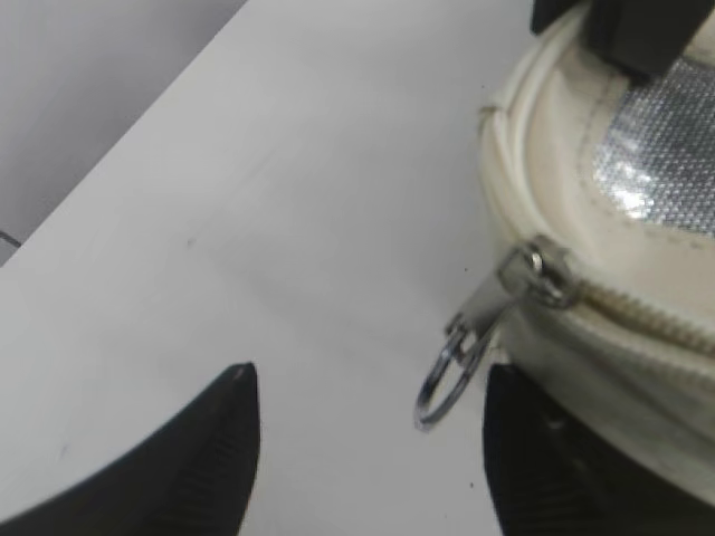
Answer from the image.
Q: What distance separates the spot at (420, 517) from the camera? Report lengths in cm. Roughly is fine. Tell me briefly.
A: I'd estimate 21 cm.
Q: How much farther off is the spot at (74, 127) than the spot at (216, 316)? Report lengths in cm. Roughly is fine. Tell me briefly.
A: Looks like 11 cm.
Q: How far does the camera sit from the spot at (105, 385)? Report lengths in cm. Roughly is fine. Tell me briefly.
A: I'd estimate 26 cm.
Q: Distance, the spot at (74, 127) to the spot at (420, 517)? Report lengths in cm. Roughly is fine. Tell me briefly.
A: They're about 33 cm apart.
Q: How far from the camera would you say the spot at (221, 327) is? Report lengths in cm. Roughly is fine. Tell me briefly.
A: It's about 26 cm away.
